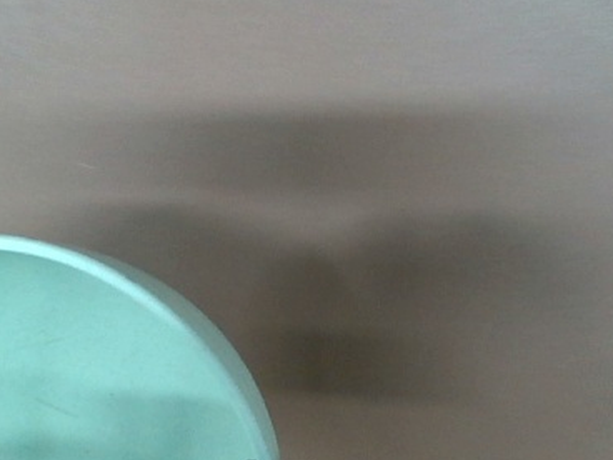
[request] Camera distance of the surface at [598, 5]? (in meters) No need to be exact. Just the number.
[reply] 0.21
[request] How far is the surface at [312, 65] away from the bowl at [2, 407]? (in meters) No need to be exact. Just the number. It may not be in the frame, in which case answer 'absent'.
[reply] 0.15
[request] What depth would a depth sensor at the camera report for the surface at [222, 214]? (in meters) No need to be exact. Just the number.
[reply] 0.26
